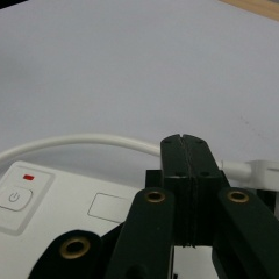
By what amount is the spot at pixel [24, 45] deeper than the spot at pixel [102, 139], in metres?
0.144 m.
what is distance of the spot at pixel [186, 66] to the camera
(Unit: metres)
0.255 m.
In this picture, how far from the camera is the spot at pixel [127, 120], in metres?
0.214 m.
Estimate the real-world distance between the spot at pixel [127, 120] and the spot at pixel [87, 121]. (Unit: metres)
0.033 m.
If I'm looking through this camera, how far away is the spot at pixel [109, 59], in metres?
0.274 m.
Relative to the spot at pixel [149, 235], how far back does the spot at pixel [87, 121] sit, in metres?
0.161 m.
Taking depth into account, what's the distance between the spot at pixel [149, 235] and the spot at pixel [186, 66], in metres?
0.225 m.
